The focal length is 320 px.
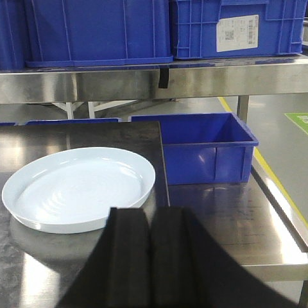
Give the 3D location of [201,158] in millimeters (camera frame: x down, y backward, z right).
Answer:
(17, -1112, 167)

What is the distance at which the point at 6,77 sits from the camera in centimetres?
58.9

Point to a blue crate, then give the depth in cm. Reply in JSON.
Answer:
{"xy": [238, 48], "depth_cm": 76.0}

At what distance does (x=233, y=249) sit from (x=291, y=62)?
20.17 inches

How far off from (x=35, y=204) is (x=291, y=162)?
1.710 metres

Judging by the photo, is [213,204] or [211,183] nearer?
[213,204]

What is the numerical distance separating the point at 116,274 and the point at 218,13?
0.751 meters

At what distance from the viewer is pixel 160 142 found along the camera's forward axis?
534mm

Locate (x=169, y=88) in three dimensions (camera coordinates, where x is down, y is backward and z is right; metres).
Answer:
(-0.125, -0.598, 0.029)

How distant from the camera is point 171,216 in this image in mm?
109

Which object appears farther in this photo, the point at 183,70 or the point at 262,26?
the point at 262,26

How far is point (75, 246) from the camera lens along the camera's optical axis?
313mm

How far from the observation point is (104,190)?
0.400 meters

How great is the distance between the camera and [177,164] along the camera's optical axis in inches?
44.04

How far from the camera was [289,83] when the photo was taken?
59.3 centimetres

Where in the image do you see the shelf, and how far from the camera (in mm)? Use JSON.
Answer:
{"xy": [136, 77], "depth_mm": 588}

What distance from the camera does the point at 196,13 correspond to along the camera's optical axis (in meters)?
0.724

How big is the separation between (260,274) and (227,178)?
393 mm

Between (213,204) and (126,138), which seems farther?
(213,204)
